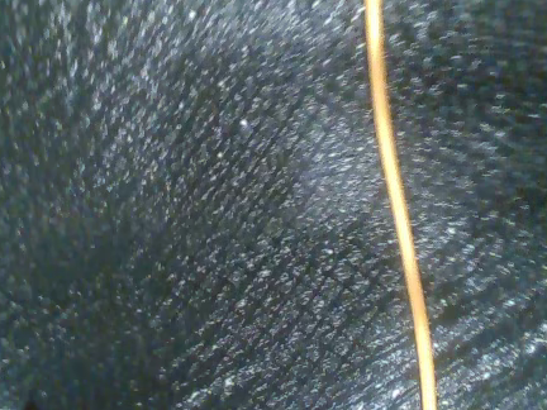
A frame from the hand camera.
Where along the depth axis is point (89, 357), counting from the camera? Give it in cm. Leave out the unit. 33.6
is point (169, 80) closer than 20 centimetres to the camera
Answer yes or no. no
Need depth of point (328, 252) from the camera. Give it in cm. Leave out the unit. 33.5
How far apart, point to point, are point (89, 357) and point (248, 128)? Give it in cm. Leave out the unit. 12.2
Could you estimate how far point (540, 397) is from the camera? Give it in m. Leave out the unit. 0.330
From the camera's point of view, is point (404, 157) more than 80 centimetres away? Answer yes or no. no
